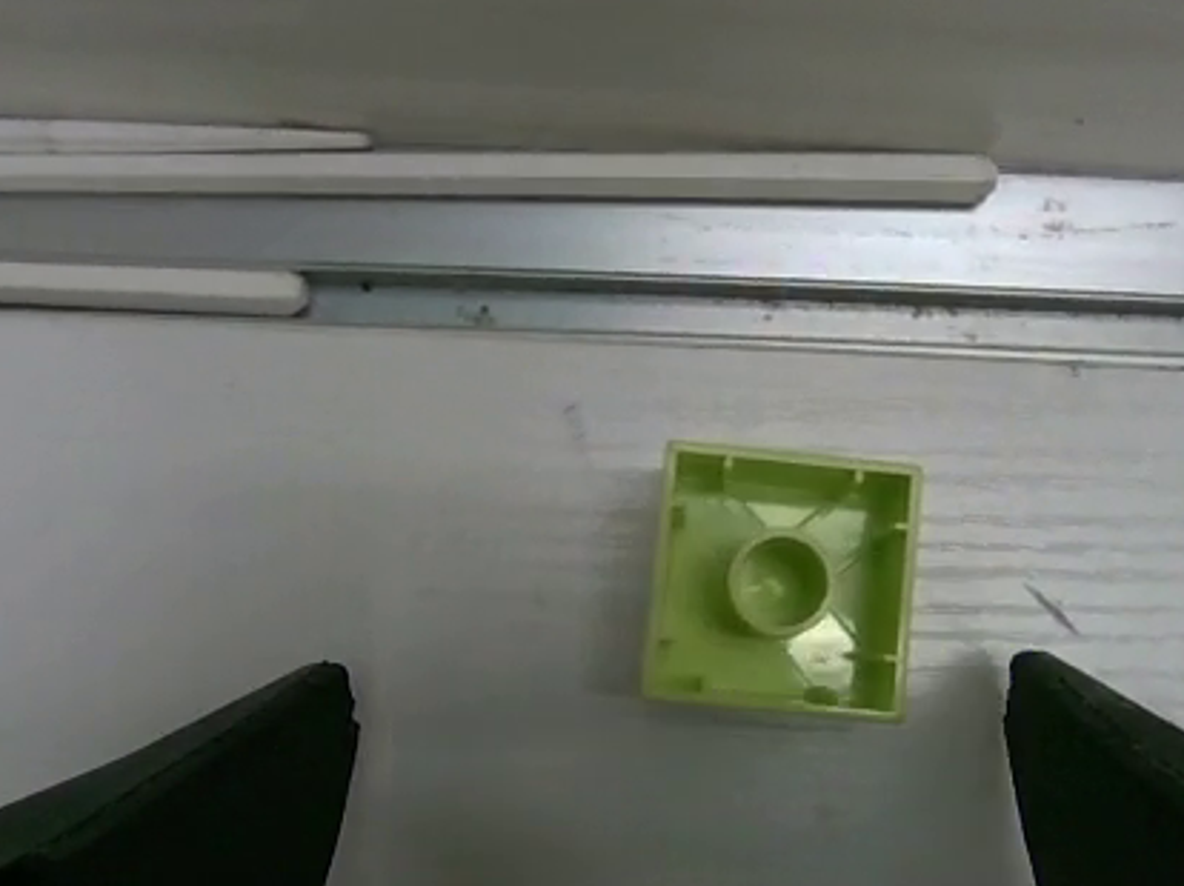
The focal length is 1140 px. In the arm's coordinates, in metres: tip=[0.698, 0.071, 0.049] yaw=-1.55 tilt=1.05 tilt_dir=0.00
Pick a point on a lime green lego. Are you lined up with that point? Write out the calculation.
Lime green lego: at (785, 558)
Going straight down, the gripper lands at: (678, 682)
Error right in the picture ~ 0.014 m
Error up in the picture ~ 0.015 m
Picture right, in the arm's axes = (cos(yaw), sin(yaw)) = (cos(-1.55), sin(-1.55)) = (0.021, -1.000)
Picture up, in the arm's axes = (-sin(yaw), cos(yaw)) = (1.000, 0.021)
Move = error right * picture right + error up * picture up = 0.014 * (0.021, -1.000) + 0.015 * (1.000, 0.021) = (0.015, -0.014) m
Goal = tip + move = (0.698, 0.071) + (0.015, -0.014) = (0.713, 0.057) m
Distance to move = sqrt(0.015**2 + (-0.014)**2) = 0.021 m
Lined up (within 0.02 m)? 0.021 >= 0.02, so no
